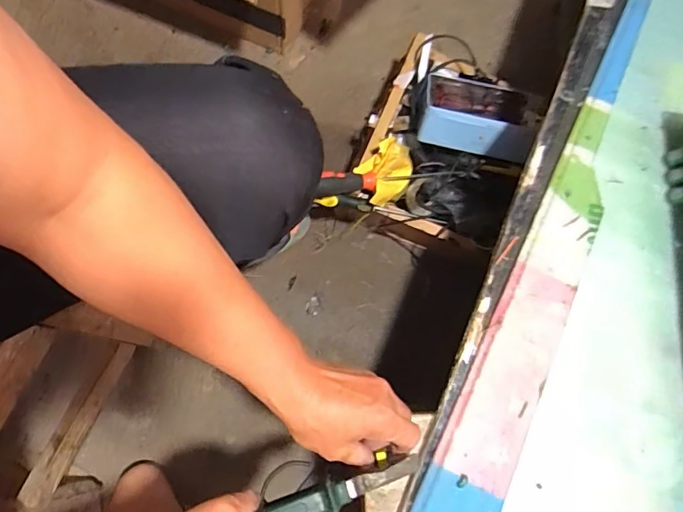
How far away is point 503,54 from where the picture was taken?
32.98 inches

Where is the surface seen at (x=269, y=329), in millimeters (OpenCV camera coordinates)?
(-52, 53, 339)

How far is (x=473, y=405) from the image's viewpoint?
0.424 metres

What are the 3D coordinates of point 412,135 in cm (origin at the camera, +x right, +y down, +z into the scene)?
(11.2, -19.2, 74.6)

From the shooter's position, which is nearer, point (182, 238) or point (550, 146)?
point (182, 238)

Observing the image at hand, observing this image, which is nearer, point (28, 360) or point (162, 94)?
point (162, 94)

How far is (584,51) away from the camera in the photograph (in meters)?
0.522

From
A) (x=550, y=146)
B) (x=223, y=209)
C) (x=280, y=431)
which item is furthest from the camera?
(x=280, y=431)

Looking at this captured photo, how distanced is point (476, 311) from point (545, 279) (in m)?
0.073

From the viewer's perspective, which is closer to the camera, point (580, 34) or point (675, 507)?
point (675, 507)

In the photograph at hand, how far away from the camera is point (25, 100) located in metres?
0.205

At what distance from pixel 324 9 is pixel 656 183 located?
22.71 inches

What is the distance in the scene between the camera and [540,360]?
433 millimetres

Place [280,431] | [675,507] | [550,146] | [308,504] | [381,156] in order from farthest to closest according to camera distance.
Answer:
[280,431], [381,156], [550,146], [675,507], [308,504]

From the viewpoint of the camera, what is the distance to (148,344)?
58.0 cm

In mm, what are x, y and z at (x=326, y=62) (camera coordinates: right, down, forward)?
(-26, -343, 833)

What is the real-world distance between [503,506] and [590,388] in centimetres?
13.2

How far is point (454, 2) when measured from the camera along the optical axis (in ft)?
2.797

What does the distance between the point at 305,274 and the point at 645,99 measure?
0.487m

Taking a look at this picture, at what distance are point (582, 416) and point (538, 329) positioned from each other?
0.280 ft

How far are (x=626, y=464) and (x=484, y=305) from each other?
0.183 metres

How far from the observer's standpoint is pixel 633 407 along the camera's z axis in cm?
42.8

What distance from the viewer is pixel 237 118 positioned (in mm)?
319
